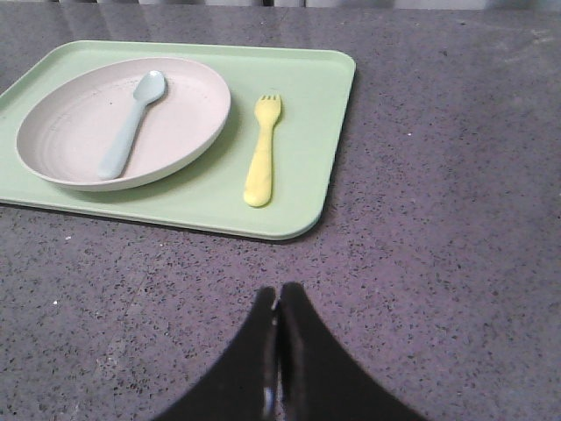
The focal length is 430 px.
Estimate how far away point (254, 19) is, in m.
0.584
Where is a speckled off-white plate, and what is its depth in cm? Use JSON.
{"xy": [65, 135], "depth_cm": 42.6}
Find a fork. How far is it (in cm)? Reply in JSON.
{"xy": [267, 105], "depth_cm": 42.6}
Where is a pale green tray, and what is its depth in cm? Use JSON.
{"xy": [199, 197], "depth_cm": 35.9}
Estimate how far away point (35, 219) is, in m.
0.360
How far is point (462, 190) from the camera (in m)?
0.342
